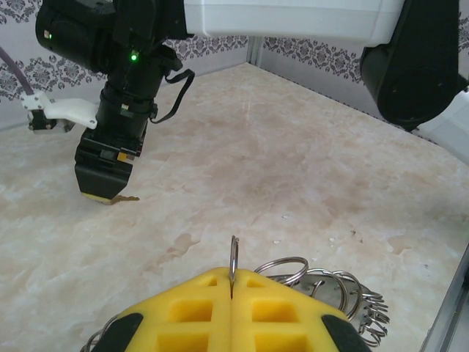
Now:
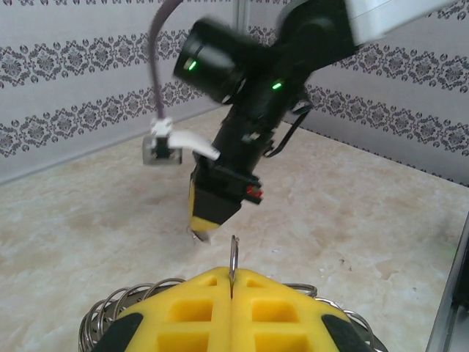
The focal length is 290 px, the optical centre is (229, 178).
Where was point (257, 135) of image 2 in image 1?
moved
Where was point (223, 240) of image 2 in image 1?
[231, 201]
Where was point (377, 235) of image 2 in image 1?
[392, 210]
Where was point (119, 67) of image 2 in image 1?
hidden
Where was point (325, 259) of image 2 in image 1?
[336, 229]
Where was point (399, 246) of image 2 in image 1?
[414, 222]
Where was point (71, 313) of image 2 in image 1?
[75, 262]
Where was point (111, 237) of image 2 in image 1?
hidden
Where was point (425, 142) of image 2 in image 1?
hidden
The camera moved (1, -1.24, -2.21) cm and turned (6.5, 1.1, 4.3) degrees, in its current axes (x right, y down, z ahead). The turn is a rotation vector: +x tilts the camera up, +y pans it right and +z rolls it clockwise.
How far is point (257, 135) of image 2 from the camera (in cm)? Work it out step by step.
Same point in image 1: it moved, so can't triangulate
Depth ≈ 30.1 cm
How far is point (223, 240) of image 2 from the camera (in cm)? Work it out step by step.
Same point in image 1: (231, 201)
Lens distortion: small
Corrected for the turn = (231, 201) rotated by (-6.5, -1.1, -4.3) degrees = (228, 235)
Disparity in x = 228 − 223 = 5 px, too small to triangulate
Depth ≈ 46.7 cm
